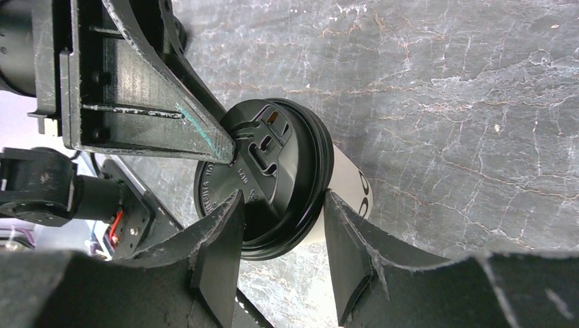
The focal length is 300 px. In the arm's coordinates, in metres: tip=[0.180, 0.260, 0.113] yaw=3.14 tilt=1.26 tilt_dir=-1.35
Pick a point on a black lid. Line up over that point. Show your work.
Black lid: at (280, 169)
Where the gripper would land: (284, 198)
Error right in the picture ≈ 0.003 m
Error up in the picture ≈ 0.012 m
Picture right, in the arm's axes = (cos(yaw), sin(yaw)) = (cos(3.14), sin(3.14)) = (-1.000, 0.002)
Picture up, in the arm's axes = (-sin(yaw), cos(yaw)) = (-0.002, -1.000)
Move = error right × picture right + error up × picture up = 0.003 × (-1.000, 0.002) + 0.012 × (-0.002, -1.000) = (-0.003, -0.012) m
New position = tip + move = (0.180, 0.260) + (-0.003, -0.012) = (0.177, 0.248) m
Distance to move = √((-0.003)² + (-0.012)²) = 0.012 m
Already lined up (within 0.02 m)? 0.012 < 0.02, so yes
